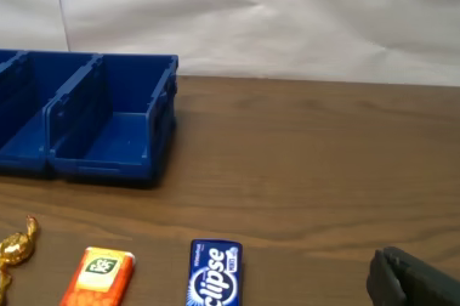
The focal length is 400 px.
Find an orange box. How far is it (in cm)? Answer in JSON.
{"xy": [89, 305], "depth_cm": 26.3}
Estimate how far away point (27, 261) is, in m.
0.312
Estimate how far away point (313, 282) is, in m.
0.293
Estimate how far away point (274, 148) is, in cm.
44.9
